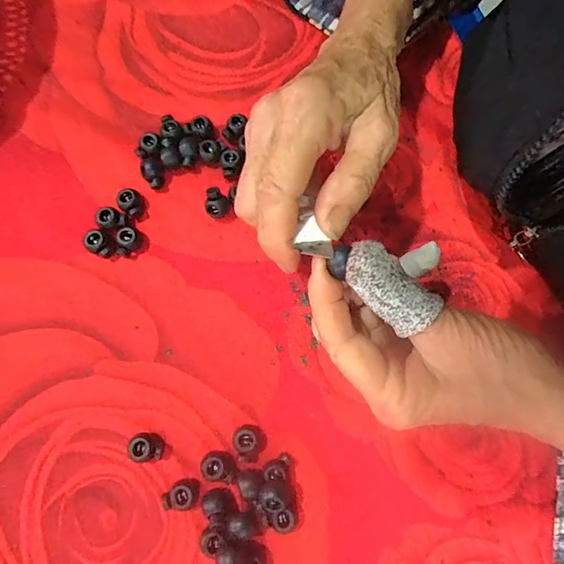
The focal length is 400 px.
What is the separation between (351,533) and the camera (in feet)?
0.72

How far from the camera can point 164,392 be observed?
242 millimetres

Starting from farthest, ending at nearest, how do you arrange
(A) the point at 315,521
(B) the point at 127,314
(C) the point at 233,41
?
(C) the point at 233,41 → (B) the point at 127,314 → (A) the point at 315,521

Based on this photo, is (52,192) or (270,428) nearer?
(270,428)

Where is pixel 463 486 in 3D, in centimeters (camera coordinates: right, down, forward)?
(10.2, 11.5, 22.7)

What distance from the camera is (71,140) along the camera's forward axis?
11.00 inches

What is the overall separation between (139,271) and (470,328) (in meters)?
0.19

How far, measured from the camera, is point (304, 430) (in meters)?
0.23

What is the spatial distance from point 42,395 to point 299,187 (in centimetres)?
19.6

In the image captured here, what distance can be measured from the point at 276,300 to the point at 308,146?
0.354 feet

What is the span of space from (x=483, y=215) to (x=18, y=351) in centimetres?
29.9

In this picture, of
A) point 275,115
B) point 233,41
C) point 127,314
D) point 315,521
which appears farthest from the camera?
point 233,41

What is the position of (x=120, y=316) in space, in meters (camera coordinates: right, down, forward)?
(-0.100, 0.022, 0.251)

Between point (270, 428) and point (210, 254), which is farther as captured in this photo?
point (210, 254)

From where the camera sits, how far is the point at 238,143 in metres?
0.27

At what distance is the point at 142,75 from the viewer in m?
0.29

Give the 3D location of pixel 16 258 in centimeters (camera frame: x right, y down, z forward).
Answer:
(-16.9, -1.5, 25.8)

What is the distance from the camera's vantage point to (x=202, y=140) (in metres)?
0.27

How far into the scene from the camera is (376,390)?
0.18 metres

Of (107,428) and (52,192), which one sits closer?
(107,428)

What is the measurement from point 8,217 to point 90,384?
126 millimetres

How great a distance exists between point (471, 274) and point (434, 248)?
0.223 ft

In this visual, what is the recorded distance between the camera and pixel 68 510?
0.733 feet
